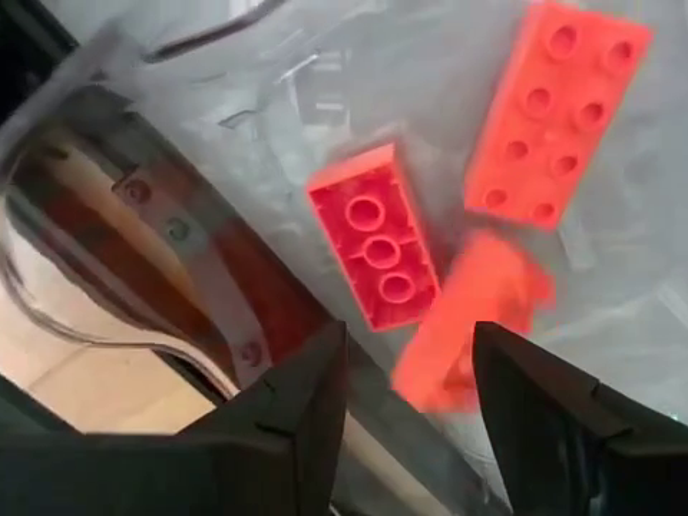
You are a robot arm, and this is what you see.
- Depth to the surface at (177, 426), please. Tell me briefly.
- 27.1 cm.
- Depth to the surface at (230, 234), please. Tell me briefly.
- 18.6 cm.
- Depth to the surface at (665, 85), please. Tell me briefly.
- 15.3 cm.
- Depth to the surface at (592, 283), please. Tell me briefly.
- 19.3 cm.
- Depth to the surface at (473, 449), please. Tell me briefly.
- 24.9 cm.
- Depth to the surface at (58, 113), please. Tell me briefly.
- 17.2 cm.
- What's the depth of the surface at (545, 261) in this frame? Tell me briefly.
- Maybe 19.1 cm.
